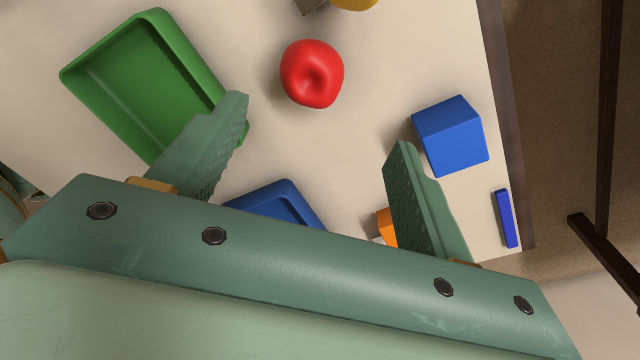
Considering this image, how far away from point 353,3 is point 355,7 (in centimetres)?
1.1

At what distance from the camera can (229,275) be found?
53 mm

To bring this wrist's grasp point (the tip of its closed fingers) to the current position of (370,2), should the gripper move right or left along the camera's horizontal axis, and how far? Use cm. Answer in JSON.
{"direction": "right", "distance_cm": 3.0}

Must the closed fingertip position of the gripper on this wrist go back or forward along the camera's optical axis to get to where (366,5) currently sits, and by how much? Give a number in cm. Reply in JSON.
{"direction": "forward", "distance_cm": 3.3}

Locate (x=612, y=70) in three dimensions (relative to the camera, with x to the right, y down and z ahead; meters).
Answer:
(0.831, -0.311, 0.849)

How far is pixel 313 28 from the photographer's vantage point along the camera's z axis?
0.844ft

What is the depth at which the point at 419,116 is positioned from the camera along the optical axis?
0.955 feet

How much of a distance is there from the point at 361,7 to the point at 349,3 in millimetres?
10

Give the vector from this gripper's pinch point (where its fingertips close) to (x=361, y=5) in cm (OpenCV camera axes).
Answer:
(2.5, -8.5, 3.4)

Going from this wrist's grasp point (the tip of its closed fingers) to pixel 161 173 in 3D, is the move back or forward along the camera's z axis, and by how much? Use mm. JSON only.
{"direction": "back", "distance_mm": 67}

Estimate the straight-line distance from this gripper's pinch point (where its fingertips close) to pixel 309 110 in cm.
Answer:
16.1

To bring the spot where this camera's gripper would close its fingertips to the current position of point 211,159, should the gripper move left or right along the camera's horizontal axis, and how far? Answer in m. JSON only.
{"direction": "left", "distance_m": 0.035}

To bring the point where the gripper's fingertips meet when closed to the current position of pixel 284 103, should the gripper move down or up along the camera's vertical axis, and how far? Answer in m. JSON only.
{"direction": "up", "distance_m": 0.054}

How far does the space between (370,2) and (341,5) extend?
0.99 inches

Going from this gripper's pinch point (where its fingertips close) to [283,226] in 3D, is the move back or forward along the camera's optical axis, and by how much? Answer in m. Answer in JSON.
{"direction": "back", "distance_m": 0.085}

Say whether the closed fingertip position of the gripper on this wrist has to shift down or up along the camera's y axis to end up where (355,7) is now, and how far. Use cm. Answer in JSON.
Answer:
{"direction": "up", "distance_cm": 8.8}

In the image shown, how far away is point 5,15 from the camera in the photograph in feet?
0.854

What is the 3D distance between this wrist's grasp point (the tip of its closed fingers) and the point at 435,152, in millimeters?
159

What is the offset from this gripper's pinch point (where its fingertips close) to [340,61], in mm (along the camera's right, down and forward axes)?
(16, -71, 87)

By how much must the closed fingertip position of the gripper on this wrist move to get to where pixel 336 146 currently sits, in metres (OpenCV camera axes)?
(0.018, -0.014, 0.178)
